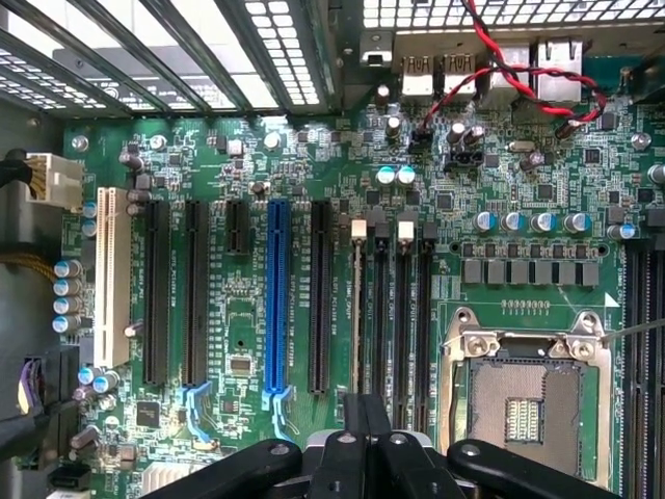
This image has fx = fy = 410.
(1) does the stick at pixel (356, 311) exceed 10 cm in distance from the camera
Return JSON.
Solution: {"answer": true}
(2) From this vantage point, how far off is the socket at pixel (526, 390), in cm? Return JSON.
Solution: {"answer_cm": 18.8}
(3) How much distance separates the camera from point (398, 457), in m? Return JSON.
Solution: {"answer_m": 0.090}
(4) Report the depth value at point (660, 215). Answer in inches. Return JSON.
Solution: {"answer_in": 7.0}
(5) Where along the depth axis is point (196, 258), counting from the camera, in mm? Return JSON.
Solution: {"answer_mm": 197}
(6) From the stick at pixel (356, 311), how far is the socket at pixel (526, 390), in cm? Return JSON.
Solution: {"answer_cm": 8.6}
